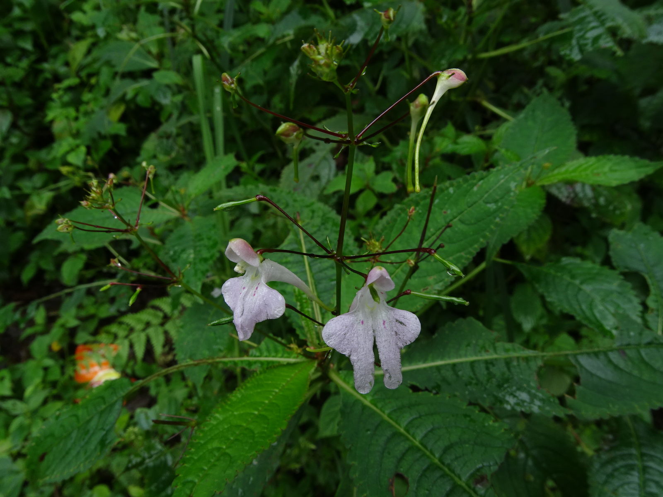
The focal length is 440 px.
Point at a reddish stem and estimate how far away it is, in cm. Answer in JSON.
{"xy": [398, 102], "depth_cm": 10.9}
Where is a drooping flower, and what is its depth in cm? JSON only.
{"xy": [373, 329], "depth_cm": 11.6}
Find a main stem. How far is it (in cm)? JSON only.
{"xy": [346, 201], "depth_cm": 11.7}
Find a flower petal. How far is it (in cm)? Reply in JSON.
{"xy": [394, 340], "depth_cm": 11.4}
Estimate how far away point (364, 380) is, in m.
0.11
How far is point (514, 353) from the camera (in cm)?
17.4
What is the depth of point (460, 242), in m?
0.17
